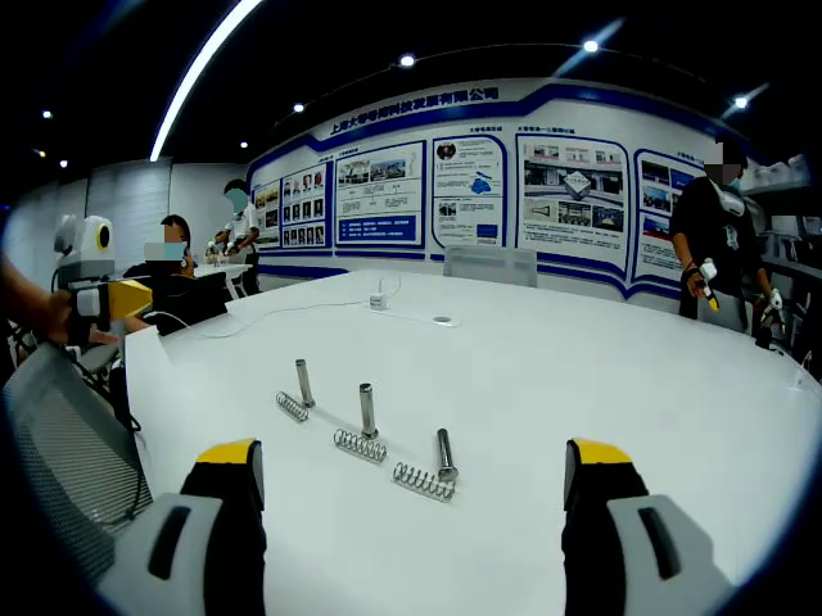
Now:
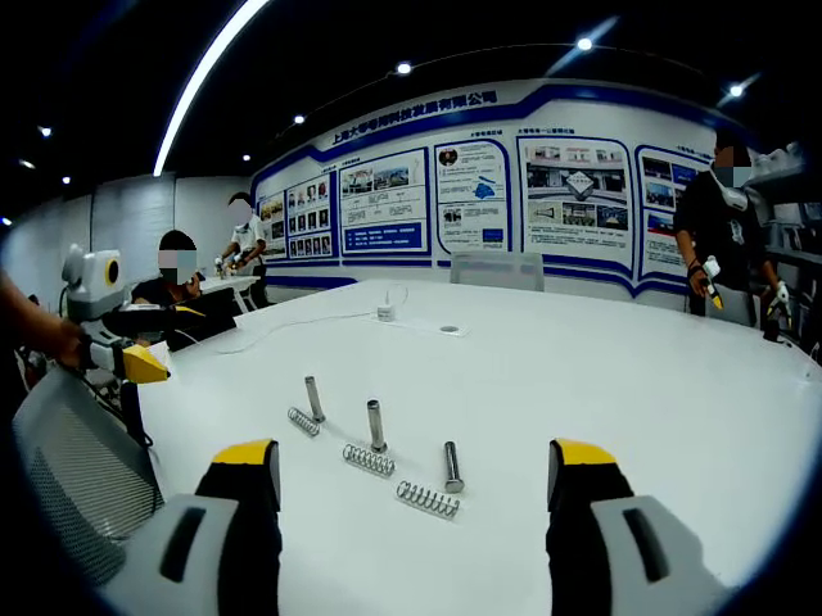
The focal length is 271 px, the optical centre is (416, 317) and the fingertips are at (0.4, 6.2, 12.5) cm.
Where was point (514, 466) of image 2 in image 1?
[509, 454]
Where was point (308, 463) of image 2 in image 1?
[297, 450]
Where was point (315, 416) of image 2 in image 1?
[304, 401]
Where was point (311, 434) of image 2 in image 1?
[299, 419]
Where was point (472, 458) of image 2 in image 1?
[464, 445]
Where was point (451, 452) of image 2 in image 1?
[443, 439]
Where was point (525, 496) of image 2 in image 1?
[524, 485]
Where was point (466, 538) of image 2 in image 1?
[463, 525]
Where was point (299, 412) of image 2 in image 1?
[288, 397]
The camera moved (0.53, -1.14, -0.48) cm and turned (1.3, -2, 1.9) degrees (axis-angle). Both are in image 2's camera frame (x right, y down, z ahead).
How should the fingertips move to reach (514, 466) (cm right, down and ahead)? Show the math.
In image 1: (509, 454)
Lens distortion: too large to triangulate
Estimated depth ≈ 21.6 cm
Right of the camera ≈ 9.3 cm
Down from the camera ≈ 14.1 cm
From the fingertips = (right, down, depth) - fingertips = (9.3, 14.1, 21.6) - (0.4, 6.2, 12.5) = (8.9, 7.9, 9.1) cm
Would closing now pinch that exact spot? no
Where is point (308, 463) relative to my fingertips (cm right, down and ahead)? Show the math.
In image 1: (297, 450)
Lens distortion: too large to triangulate
Estimated depth ≈ 22.5 cm
Right of the camera ≈ -10.6 cm
Down from the camera ≈ 14.5 cm
From the fingertips = (right, down, depth) - fingertips = (-10.6, 14.5, 22.5) - (0.4, 6.2, 12.5) = (-11.0, 8.3, 10.0) cm
Would closing now pinch that exact spot? no
